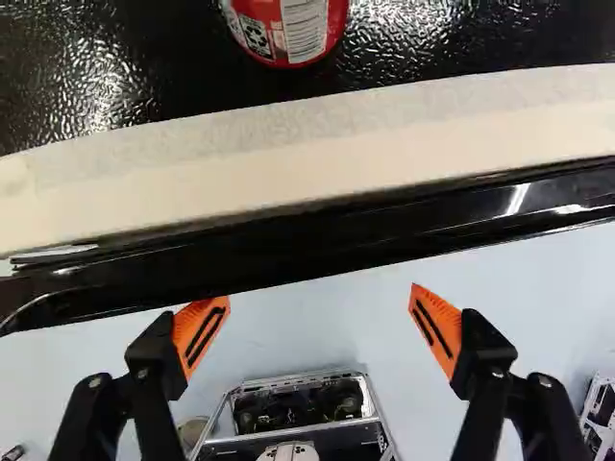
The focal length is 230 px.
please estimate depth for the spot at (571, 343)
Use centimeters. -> Depth: 99.3 cm.
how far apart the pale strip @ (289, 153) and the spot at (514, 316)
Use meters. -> I'd say 1.268 m.
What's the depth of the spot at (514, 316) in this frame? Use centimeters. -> Roughly 97.1 cm from the viewpoint.
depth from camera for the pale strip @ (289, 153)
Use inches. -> Maybe 4.6 in.
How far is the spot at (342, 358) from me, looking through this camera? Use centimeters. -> That's 94.8 cm.
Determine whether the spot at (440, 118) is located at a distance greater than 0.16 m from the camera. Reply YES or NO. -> NO
